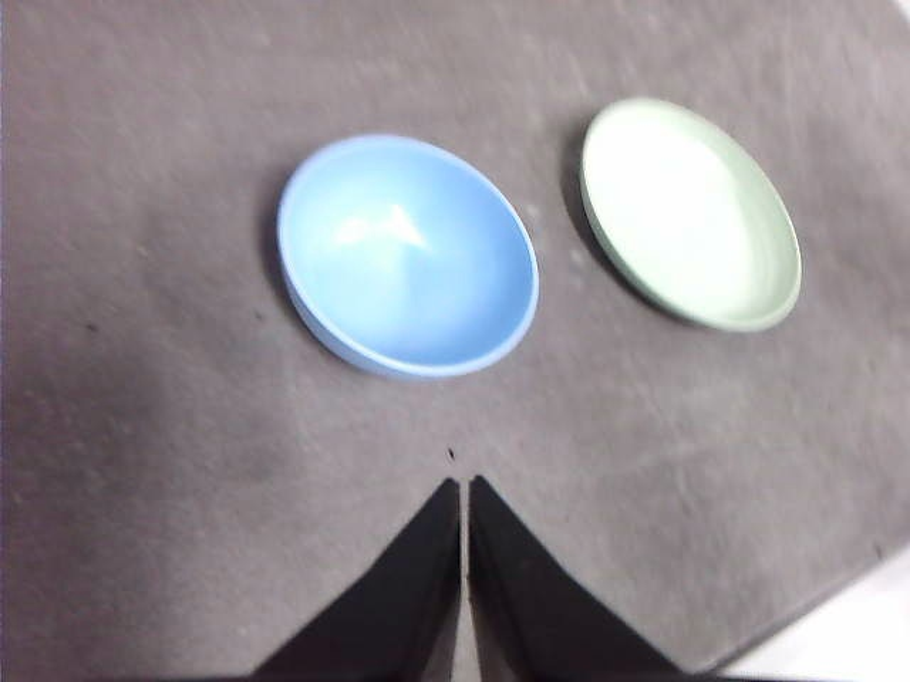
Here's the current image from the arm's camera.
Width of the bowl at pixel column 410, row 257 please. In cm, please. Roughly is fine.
14 centimetres
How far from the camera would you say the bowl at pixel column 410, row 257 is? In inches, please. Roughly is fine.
15 inches
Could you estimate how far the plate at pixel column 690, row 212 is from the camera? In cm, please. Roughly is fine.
52 centimetres
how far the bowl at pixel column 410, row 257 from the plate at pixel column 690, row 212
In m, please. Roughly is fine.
0.26 metres
